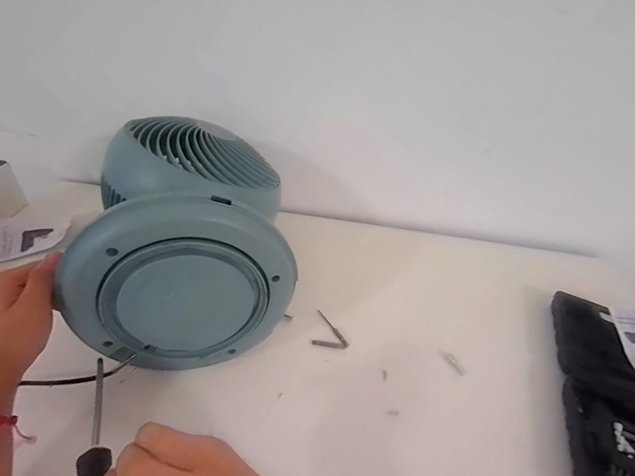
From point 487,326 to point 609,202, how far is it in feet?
1.747

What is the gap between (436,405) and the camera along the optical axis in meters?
0.460

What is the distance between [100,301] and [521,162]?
923 mm

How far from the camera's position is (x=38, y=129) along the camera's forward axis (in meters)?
1.309

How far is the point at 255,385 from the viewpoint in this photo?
0.446 m

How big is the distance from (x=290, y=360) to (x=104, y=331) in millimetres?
230

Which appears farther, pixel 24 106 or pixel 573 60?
pixel 24 106

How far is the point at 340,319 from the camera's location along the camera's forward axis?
0.542 m

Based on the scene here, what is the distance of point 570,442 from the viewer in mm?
428

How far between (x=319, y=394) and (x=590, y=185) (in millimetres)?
812

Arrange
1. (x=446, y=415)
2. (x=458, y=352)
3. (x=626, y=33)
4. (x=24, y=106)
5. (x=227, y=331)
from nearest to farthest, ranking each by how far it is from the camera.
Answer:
1. (x=227, y=331)
2. (x=446, y=415)
3. (x=458, y=352)
4. (x=626, y=33)
5. (x=24, y=106)

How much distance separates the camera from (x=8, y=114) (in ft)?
3.838

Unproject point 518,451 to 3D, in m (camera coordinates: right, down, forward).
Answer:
(0.252, 0.267, 0.432)

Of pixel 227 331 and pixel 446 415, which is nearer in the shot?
pixel 227 331

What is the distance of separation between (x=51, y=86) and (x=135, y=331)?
120.6 cm

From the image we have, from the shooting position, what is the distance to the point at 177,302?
37.4 centimetres

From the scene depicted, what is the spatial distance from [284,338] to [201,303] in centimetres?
15.8

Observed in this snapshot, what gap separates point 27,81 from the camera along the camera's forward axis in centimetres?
113.1

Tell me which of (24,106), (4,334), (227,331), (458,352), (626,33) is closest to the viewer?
(4,334)

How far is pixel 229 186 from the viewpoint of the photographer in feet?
1.420

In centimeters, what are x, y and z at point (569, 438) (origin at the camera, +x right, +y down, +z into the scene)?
(31.5, 25.1, 43.2)

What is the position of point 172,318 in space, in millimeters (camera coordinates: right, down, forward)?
(-161, 89, 382)

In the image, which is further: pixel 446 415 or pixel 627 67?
pixel 627 67
